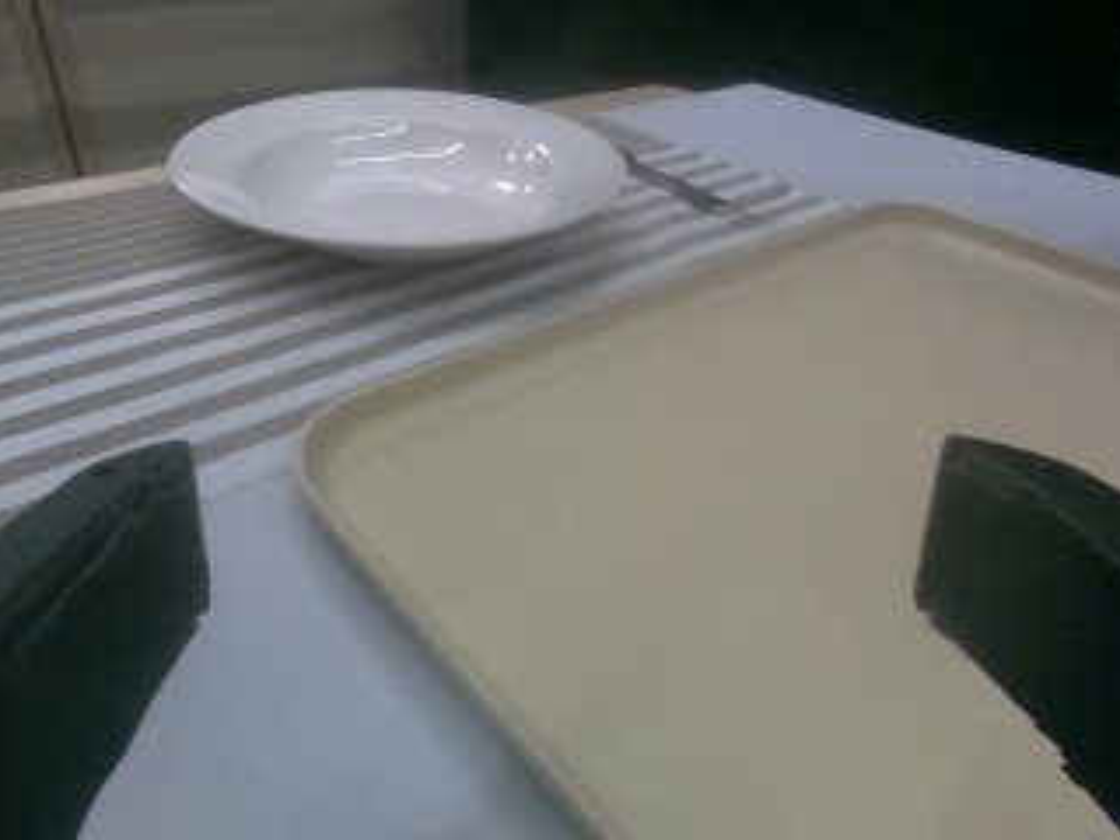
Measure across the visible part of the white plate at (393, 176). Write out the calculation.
Physical size ≈ 20.4 cm
Opposite edges: (173, 176), (624, 176)
Size in the image = 624 - 173 = 451 px
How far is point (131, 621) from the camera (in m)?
0.076
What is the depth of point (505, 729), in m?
0.156
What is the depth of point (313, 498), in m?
0.203
